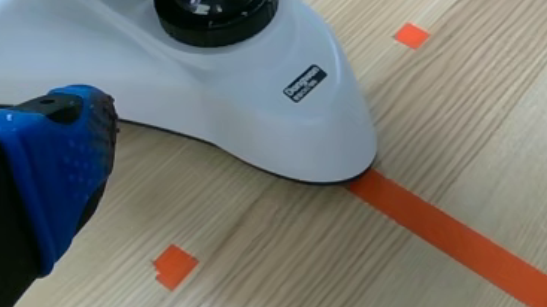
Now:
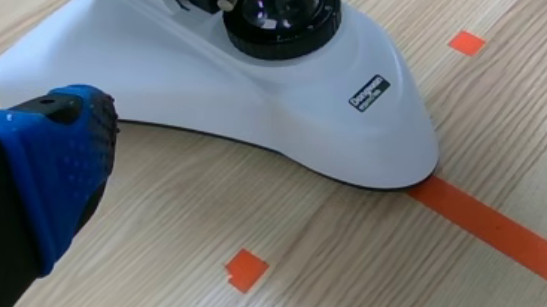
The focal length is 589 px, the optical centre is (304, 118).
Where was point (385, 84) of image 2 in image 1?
[321, 74]
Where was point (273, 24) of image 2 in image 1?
[206, 9]
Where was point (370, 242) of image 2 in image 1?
[304, 237]
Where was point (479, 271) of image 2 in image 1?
[414, 268]
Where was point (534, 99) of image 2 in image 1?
[476, 93]
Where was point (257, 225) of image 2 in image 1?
[188, 220]
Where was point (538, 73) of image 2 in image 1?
[481, 67]
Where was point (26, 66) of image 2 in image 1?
out of view
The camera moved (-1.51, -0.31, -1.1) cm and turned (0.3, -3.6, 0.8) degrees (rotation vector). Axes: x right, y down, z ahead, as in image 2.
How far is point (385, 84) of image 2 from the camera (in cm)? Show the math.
In image 1: (321, 74)
Lens distortion: small
Without the rotation = (321, 74) rotated by (-0.3, 3.6, -0.8) degrees = (358, 76)
Parallax in x = 358 - 385 = -27 px
Pixels from centre = 358 - 304 = 54 px
Depth = (focal length * move right - pixels from centre * move ahead) / parallax = (589 * (-1.51) - 54 * (-1.1)) / (-27) = (-889.39 - (-59.4)) / (-27) = -829.99 / (-27) = 30.7 cm
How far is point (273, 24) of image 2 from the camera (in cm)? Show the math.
In image 1: (206, 9)
Lens distortion: small
Without the rotation = (206, 9) rotated by (-0.3, 3.6, -0.8) degrees = (242, 14)
Parallax in x = 242 - 273 = -31 px
Pixels from centre = 242 - 304 = -62 px
Depth = (focal length * move right - pixels from centre * move ahead) / parallax = (589 * (-1.51) - (-62) * (-1.1)) / (-31) = (-889.39 - 68.2) / (-31) = -957.59 / (-31) = 30.9 cm
